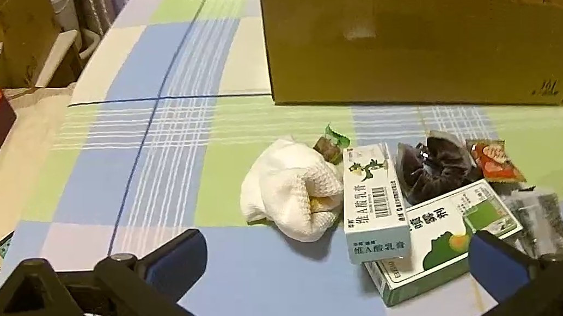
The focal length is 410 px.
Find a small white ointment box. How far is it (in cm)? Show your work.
Position in the image: (374, 208)
Opposite edges: (344, 210), (403, 202)
Size in the image = sqrt((403 - 344)**2 + (210 - 202)**2) = 60 px
Physical size ~ 3.8 cm
Depth = focal length * physical size / size in the image = 410 * 3.8 / 60 = 26.0 cm
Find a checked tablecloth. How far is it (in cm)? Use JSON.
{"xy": [186, 72], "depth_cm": 46.9}
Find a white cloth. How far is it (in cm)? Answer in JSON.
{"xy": [289, 194], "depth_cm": 28.1}
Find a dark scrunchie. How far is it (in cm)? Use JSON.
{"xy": [434, 167], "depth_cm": 33.4}
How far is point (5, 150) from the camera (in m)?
0.727
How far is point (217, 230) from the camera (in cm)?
31.5
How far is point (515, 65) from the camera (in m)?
0.393
